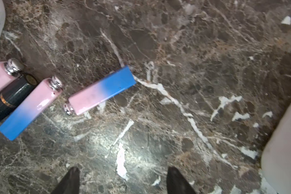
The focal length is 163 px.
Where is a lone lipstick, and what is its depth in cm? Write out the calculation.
Position in the image: (102, 89)
Endpoints: (71, 107), (132, 73)
Size in pixels = sqrt((132 - 71)**2 + (107 - 73)**2) = 70 px
Actual size ~ 6.9 cm
Distance from the camera = focal length * actual size / size in pixels = 163 * 6.9 / 70 = 16.1 cm
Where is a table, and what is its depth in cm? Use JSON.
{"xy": [172, 14], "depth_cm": 17.4}
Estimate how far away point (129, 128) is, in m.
0.19
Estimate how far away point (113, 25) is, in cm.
17.3
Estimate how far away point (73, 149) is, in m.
0.20
